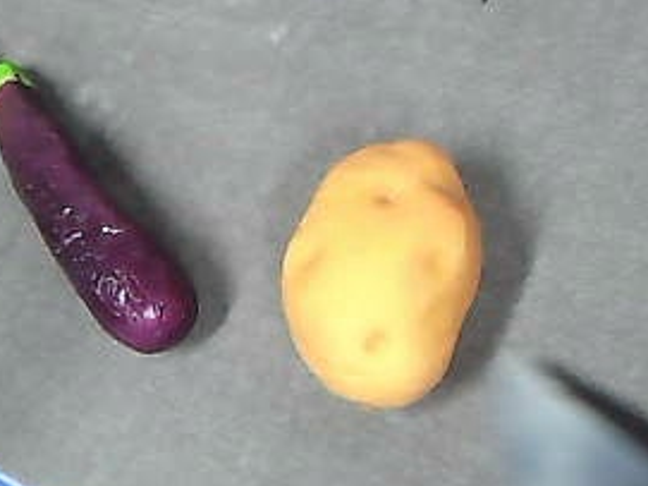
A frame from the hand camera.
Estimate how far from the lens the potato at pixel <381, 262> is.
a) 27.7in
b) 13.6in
b
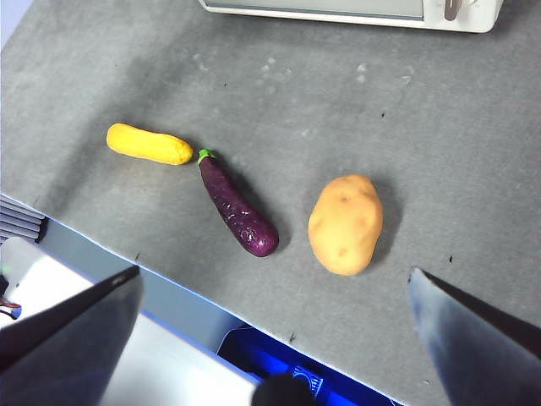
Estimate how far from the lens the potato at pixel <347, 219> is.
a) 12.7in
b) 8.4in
a
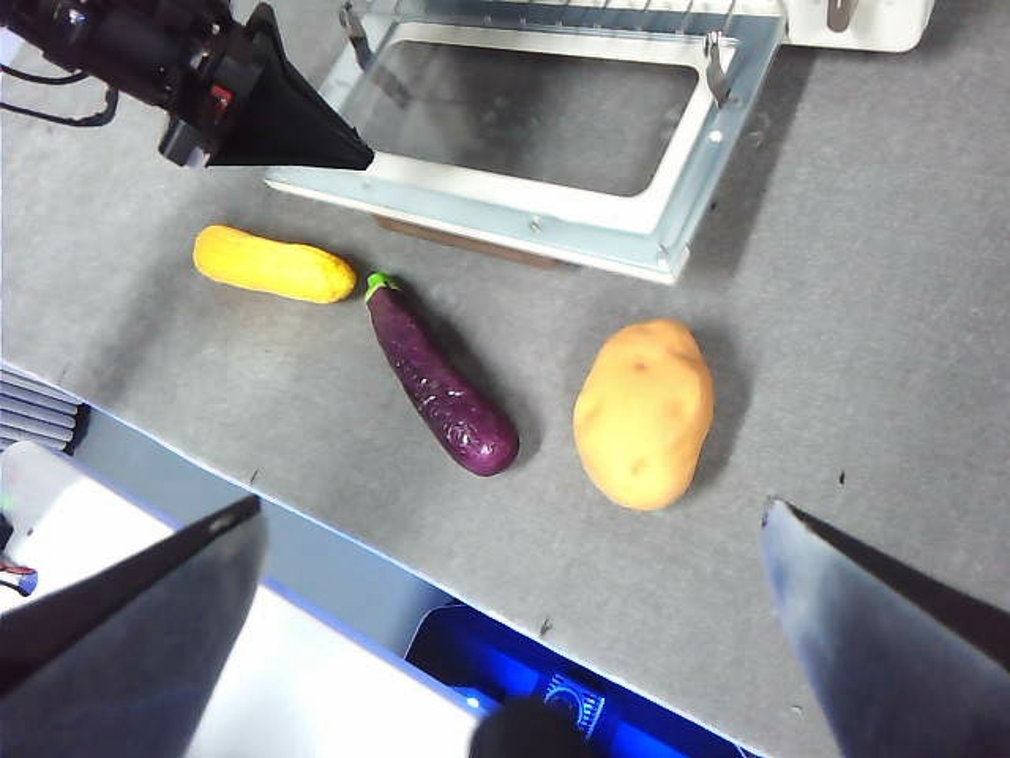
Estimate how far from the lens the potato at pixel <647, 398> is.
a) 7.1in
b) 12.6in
b
